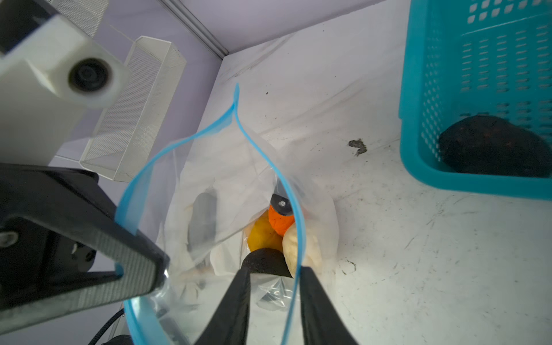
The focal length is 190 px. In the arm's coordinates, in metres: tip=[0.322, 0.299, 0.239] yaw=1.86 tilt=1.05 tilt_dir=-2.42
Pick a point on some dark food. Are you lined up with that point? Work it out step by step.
Dark food: at (486, 145)
Where the gripper would land if lowered straight down: (370, 268)
Error right in the image ≈ 0.133 m
Error up in the image ≈ 0.098 m
Image right, in the arm's axes = (cos(yaw), sin(yaw)) = (cos(1.86), sin(1.86)) = (-0.285, 0.958)
Image up, in the arm's axes = (-sin(yaw), cos(yaw)) = (-0.958, -0.285)
Move = error right × image right + error up × image up = 0.133 × (-0.285, 0.958) + 0.098 × (-0.958, -0.285) = (-0.132, 0.099) m
Target = tip + move = (0.322, 0.299) + (-0.132, 0.099) = (0.190, 0.398) m
Length of the move = √((-0.132)² + 0.099²) = 0.165 m
Lined up (within 0.02 m)? 0.165 ≥ 0.02, so no
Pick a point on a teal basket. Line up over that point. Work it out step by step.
Teal basket: at (478, 58)
Where the gripper would land if lowered straight down: (370, 268)
Error right in the image ≈ 0.180 m
Error up in the image ≈ 0.228 m
Image right, in the arm's axes = (cos(yaw), sin(yaw)) = (cos(1.86), sin(1.86)) = (-0.285, 0.958)
Image up, in the arm's axes = (-sin(yaw), cos(yaw)) = (-0.958, -0.285)
Move = error right × image right + error up × image up = 0.180 × (-0.285, 0.958) + 0.228 × (-0.958, -0.285) = (-0.270, 0.107) m
Target = tip + move = (0.322, 0.299) + (-0.270, 0.107) = (0.052, 0.406) m
Length of the move = √((-0.270)² + 0.107²) = 0.290 m
Lined up to begin with (within 0.02 m)? 0.290 ≥ 0.02, so no
